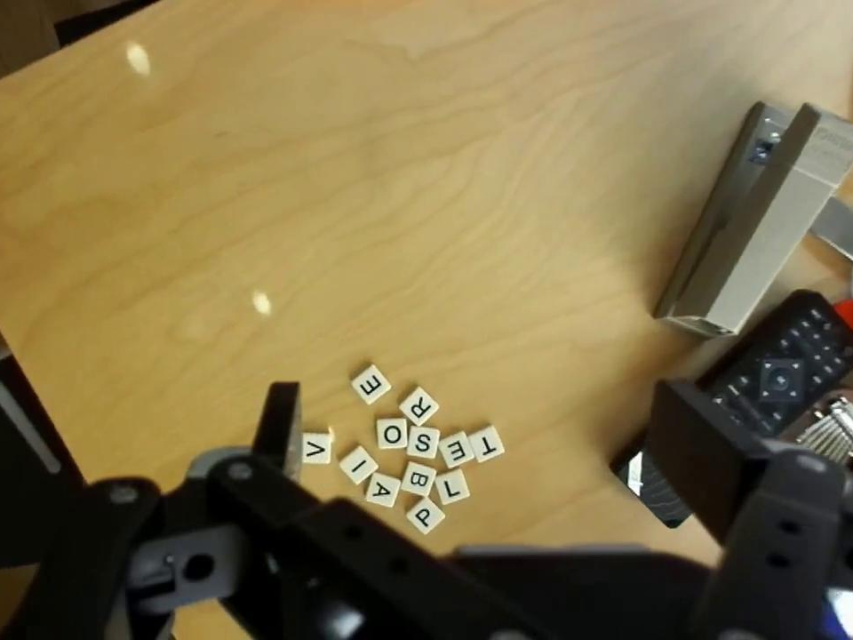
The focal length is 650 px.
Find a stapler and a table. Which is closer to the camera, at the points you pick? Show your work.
Stapler: pixel (761, 222), depth ≈ 34.6 cm
Table: pixel (183, 222), depth ≈ 39.0 cm
Comparison: 34.6 < 39.0
Answer: stapler
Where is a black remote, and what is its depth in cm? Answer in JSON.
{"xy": [779, 379], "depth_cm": 38.4}
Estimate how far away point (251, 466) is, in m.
0.117
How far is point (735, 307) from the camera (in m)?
0.362
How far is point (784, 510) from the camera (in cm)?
9.6
